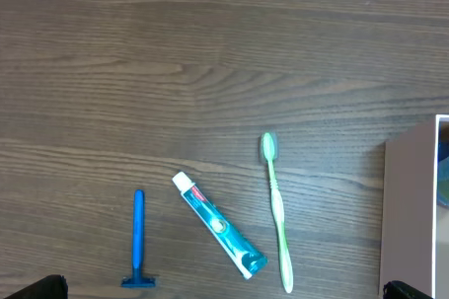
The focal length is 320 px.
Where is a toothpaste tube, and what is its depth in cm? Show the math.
Location: (249, 260)
Endpoints: (181, 172), (257, 270)
Size in pixels = √((257 - 181)² + (270 - 172)²) = 124 px
Actual size ≈ 14.4 cm
Depth = focal length · actual size / size in pixels = 320 · 14.4 / 124 = 37.2 cm
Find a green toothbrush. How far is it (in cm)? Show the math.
Location: (268, 149)
Endpoints: (267, 132), (284, 288)
Size in pixels = √((284 - 267)² + (288 - 132)²) = 157 px
Actual size ≈ 18.1 cm
Depth = focal length · actual size / size in pixels = 320 · 18.1 / 157 = 36.9 cm
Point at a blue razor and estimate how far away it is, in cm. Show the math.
Location: (137, 281)
Endpoints: (138, 189), (138, 287)
Size in pixels = 287 - 189 = 98 px
Actual size ≈ 11.3 cm
Depth = focal length · actual size / size in pixels = 320 · 11.3 / 98 = 36.9 cm
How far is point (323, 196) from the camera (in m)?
0.38
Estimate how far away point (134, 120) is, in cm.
40.5
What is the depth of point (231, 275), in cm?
37.7
